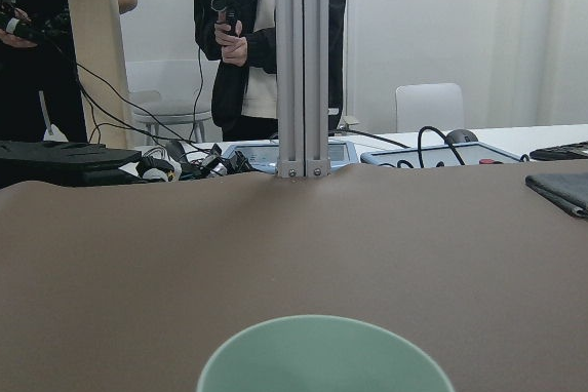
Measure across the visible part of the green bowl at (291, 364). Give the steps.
Real span ≈ 9.3 cm
Edges: (205, 364), (437, 364)
Span in the image = 437 - 205 = 232 px
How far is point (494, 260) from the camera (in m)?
0.400
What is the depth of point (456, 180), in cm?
60.6
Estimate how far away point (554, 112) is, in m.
2.254
